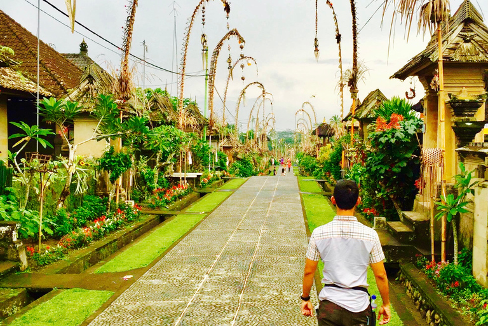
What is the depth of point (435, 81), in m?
6.855
